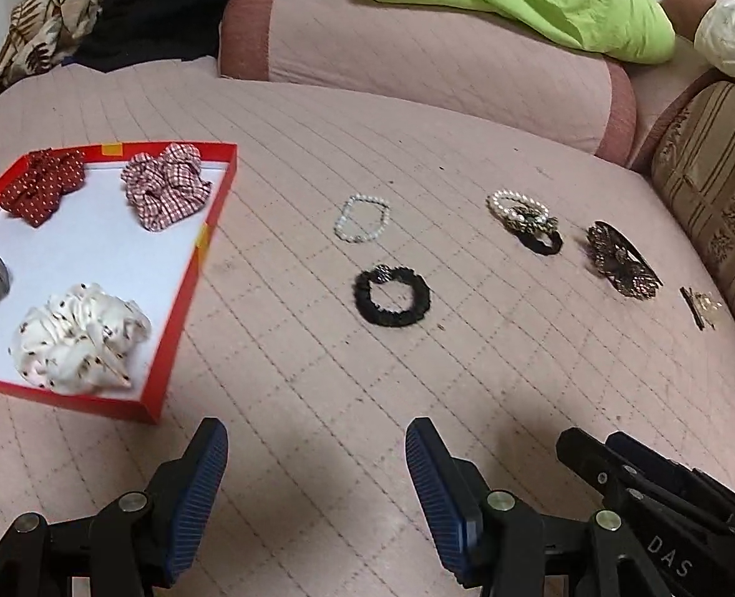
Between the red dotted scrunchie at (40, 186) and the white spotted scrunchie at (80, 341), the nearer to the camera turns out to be the white spotted scrunchie.
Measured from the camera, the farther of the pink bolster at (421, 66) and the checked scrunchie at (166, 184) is the pink bolster.
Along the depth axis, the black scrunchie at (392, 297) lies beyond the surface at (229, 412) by 83 mm.
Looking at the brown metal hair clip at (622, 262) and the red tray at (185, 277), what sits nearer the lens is the red tray.
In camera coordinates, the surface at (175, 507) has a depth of 65 mm.
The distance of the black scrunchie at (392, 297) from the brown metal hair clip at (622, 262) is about 250 mm.
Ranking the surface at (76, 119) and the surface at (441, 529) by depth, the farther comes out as the surface at (76, 119).
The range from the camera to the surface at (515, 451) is 213 mm.
